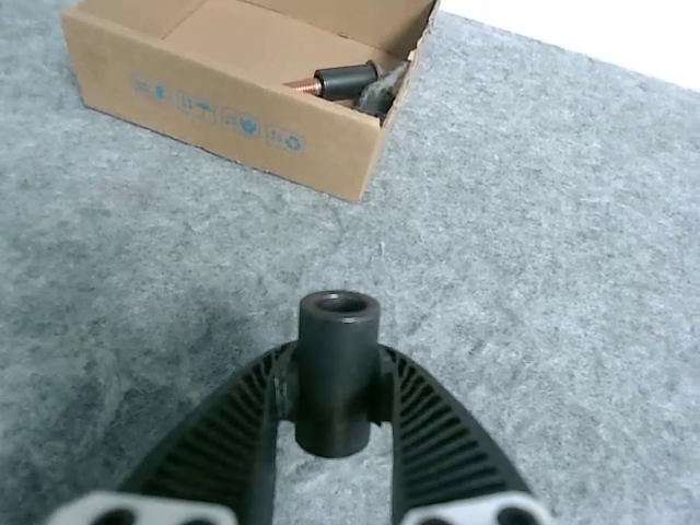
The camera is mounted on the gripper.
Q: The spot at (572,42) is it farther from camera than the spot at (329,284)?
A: Yes
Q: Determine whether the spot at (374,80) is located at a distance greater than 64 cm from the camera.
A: No
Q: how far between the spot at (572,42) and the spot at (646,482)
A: Looks like 33.8 cm.
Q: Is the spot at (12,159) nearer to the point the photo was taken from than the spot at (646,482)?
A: No
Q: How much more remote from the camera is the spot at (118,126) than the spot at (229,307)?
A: The gap is 4.9 cm.
